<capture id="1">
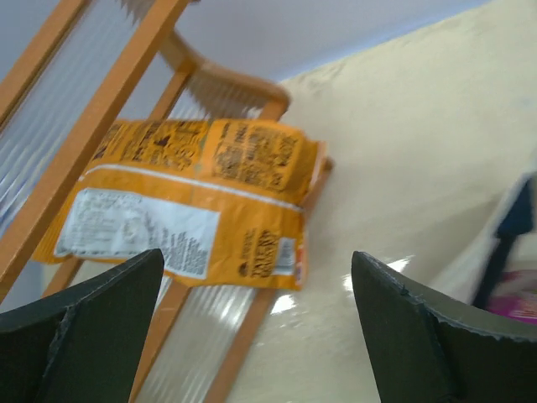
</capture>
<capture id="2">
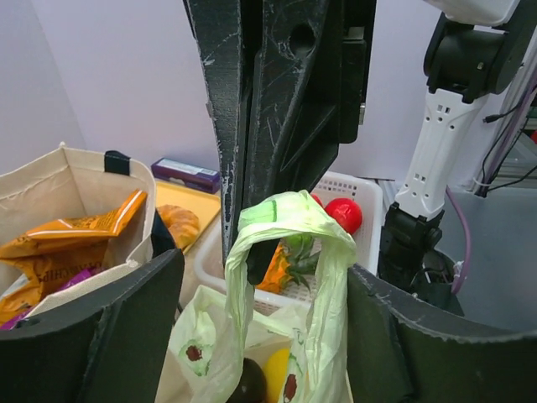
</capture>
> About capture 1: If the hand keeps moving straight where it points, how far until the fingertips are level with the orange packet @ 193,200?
12.3cm.
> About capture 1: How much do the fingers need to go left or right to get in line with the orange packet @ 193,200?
Left: 6.5cm.
